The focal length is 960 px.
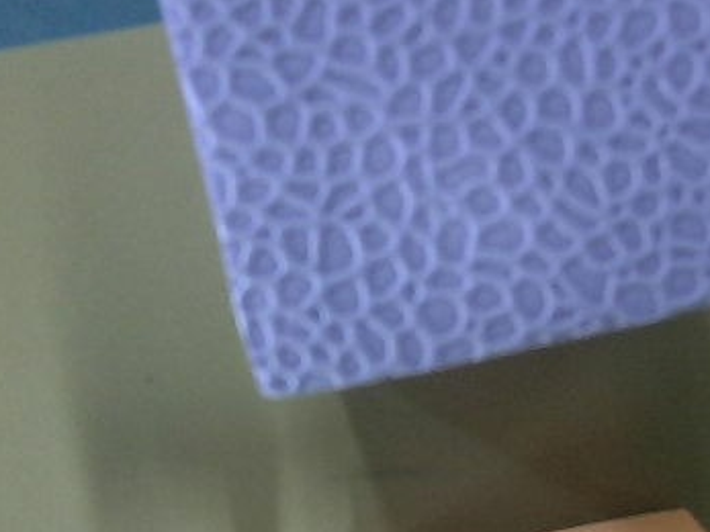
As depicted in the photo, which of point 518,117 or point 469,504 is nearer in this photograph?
point 518,117

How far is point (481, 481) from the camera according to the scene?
16.4cm

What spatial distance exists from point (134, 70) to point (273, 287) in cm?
8.0

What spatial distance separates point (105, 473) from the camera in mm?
169

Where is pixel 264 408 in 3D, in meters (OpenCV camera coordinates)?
(-0.015, 0.025, 0.167)

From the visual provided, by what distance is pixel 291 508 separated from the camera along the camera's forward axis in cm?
16.7

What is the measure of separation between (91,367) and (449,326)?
90 mm

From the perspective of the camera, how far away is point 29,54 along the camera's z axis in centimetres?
16.9

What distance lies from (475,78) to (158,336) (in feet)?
0.292

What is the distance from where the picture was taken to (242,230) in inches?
3.98

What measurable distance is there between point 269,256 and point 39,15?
3.51 inches

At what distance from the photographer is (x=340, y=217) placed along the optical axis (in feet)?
0.328

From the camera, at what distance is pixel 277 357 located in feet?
0.331

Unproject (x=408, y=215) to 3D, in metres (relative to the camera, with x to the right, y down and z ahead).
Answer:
(0.006, -0.005, 0.099)

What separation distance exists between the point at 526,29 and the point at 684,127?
1.9 cm

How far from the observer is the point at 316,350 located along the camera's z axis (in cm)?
10.0

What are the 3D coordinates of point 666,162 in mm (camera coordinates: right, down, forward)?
(32, -11, 96)

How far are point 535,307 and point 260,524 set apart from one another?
8.8 centimetres

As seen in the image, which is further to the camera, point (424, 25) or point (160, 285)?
point (160, 285)

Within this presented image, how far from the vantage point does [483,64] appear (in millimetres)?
98

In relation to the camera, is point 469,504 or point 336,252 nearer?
point 336,252
